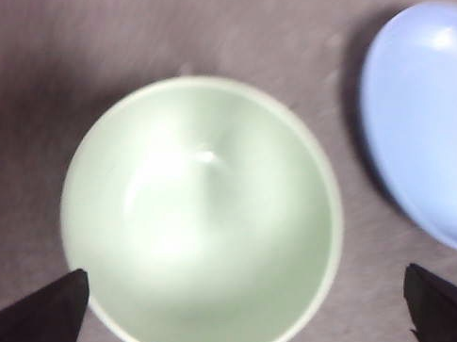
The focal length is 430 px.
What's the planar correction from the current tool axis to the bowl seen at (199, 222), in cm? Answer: left: 3 centimeters, down: 4 centimeters
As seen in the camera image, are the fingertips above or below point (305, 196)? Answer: below
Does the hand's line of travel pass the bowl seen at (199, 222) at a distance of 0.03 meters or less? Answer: nope
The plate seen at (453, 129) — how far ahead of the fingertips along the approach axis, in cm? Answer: 23 centimeters
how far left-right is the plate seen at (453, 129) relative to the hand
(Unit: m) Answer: right: 0.16 meters
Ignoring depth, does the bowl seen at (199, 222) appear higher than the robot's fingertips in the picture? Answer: yep
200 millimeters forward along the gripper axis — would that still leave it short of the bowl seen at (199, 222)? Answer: nope
